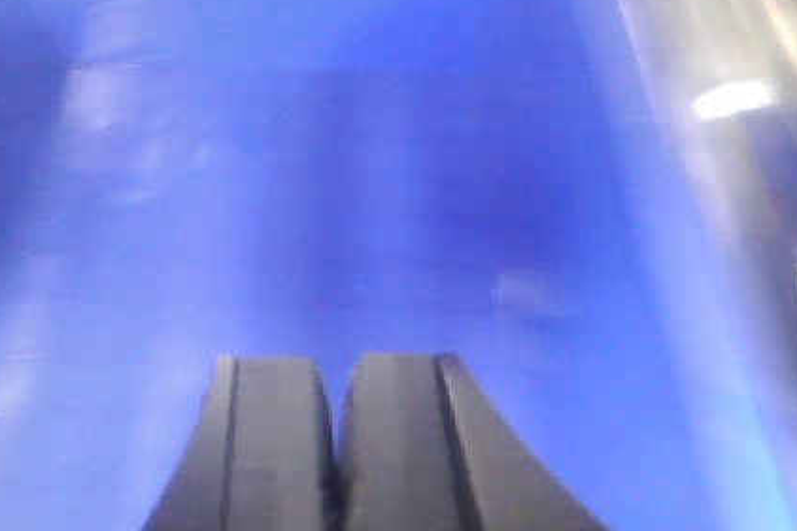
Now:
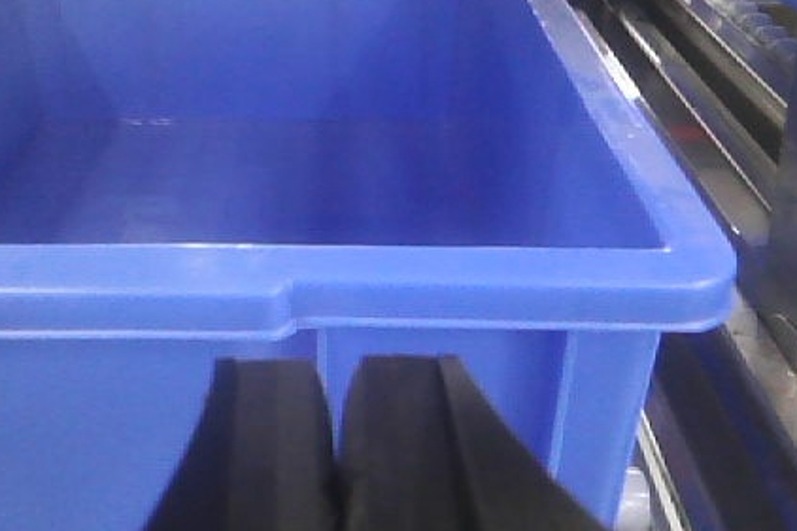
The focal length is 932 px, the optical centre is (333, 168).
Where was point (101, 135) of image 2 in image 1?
[53, 85]
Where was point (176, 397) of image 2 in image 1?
out of view
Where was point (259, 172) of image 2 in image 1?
[247, 158]
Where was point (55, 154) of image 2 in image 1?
out of view
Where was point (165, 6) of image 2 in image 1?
out of view
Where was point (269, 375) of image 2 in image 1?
on the gripper
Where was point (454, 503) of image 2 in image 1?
on the gripper
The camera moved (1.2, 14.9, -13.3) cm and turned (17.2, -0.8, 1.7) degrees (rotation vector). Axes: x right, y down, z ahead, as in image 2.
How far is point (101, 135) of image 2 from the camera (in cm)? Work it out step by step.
In image 1: (53, 85)
Lens distortion: small
With the camera's turn undone = (53, 85) rotated by (-17.2, 0.8, -1.7) degrees = (64, 376)
Parallax in y = 376 - 135 = 241 px
Pixels from centre = 376 - 168 = 208 px
Depth = (focal length * move down - pixels from centre * move ahead) / parallax = (932 * 14.9 - 208 * (-13.3)) / 241 = (13886.8 - (-2766.4)) / 241 = 16653.2 / 241 = 69.1 cm
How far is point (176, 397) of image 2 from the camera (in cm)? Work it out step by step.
In image 1: out of view, so can't triangulate
Depth: about 26.8 cm
